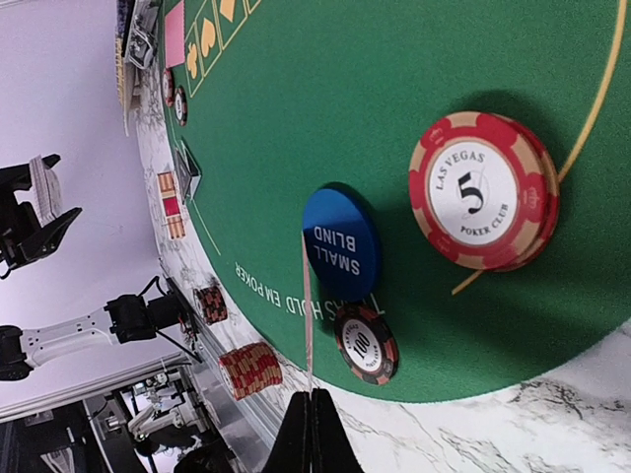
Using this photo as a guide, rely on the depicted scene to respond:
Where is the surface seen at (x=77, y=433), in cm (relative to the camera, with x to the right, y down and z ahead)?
(-72.7, 62.9, 77.2)

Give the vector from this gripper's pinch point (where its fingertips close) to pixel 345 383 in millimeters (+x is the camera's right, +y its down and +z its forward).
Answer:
(19, 29, 77)

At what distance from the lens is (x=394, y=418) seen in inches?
5.73

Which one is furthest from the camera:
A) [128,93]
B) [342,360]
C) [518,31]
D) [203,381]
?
[203,381]

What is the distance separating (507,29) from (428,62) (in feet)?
0.088

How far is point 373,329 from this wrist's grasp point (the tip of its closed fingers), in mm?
50

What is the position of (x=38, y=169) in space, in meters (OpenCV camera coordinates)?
(-0.258, -0.061, 0.251)

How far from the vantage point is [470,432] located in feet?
0.347

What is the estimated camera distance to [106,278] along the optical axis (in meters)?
0.742

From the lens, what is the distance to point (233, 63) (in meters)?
0.190

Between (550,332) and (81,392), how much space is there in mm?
1001

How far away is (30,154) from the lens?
580 mm

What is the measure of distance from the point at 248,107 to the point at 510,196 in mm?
156

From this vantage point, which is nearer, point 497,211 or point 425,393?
point 497,211

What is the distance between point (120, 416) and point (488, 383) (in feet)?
3.906

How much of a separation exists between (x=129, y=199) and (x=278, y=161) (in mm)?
712

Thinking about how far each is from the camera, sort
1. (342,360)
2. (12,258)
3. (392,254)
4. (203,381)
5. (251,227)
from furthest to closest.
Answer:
(203,381), (12,258), (251,227), (342,360), (392,254)

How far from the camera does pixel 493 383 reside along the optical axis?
92mm

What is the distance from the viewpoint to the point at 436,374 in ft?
0.372

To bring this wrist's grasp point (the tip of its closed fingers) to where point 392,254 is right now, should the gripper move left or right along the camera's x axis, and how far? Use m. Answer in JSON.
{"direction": "right", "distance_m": 0.030}

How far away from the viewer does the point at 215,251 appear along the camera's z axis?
1.031ft

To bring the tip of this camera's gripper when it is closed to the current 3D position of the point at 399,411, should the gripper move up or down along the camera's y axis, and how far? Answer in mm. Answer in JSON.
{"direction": "down", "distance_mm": 32}

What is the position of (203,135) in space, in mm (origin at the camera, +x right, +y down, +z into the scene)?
(-87, -82, 266)

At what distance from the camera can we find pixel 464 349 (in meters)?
0.100

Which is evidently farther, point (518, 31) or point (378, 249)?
point (378, 249)

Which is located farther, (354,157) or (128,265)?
(128,265)

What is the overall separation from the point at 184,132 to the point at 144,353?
72.5cm
